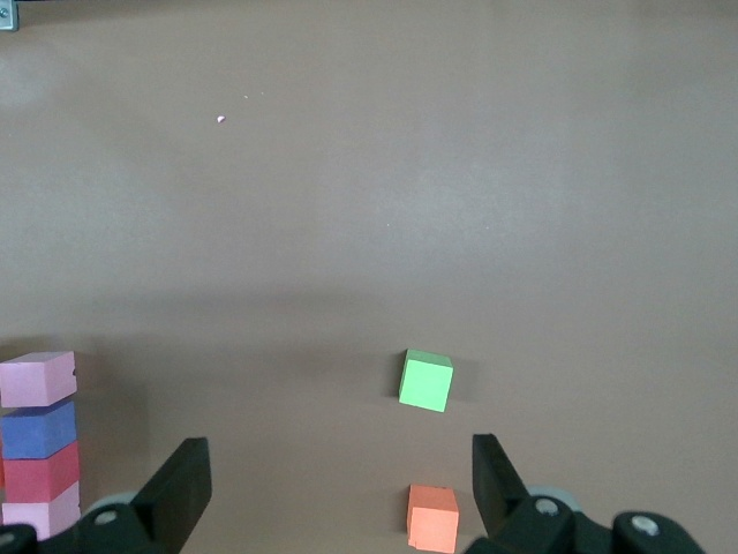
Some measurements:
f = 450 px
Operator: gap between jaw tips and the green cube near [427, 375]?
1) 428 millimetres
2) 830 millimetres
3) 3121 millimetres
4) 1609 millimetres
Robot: 1)
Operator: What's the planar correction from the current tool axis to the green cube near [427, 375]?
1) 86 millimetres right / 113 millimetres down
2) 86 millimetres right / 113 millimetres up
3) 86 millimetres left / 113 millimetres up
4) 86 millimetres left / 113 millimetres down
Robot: 1)
